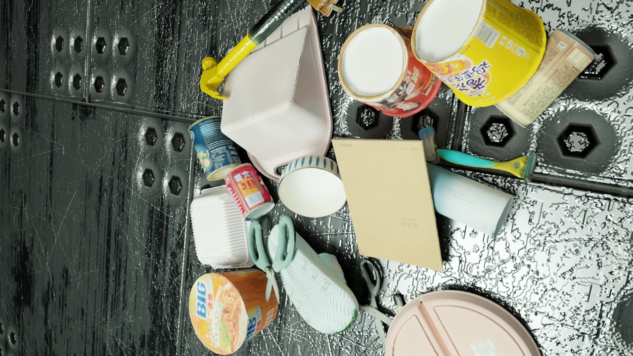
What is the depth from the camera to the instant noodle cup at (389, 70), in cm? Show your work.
Opposite edges: (339, 81), (441, 82)
Physical size parallel to the image plane: about 15.0 cm
Size in pixels = sqrt((441 - 339)^2 + (82 - 81)^2) = 102 px
Focal length: about 450 px
Depth = focal length * physical size / size in pixels = 450 * 15.0 / 102 = 66.2 cm
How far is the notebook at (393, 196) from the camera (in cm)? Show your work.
Opposite edges: (334, 138), (441, 270)
Physical size parallel to the image plane: about 25.6 cm
Size in pixels = sqrt((441 - 334)^2 + (270 - 138)^2) = 170 px
Depth = focal length * physical size / size in pixels = 450 * 25.6 / 170 = 67.8 cm
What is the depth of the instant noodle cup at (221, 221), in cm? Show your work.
Opposite edges: (223, 184), (222, 268)
Physical size parallel to the image plane: about 17.1 cm
Size in pixels = sqrt((223 - 222)^2 + (268 - 184)^2) = 84 px
Depth = focal length * physical size / size in pixels = 450 * 17.1 / 84 = 91.6 cm
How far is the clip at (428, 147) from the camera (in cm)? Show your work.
Opposite edges: (426, 127), (433, 164)
Physical size parallel to the image plane: about 5.7 cm
Size in pixels = sqrt((433 - 426)^2 + (164 - 127)^2) = 38 px
Depth = focal length * physical size / size in pixels = 450 * 5.7 / 38 = 67.5 cm
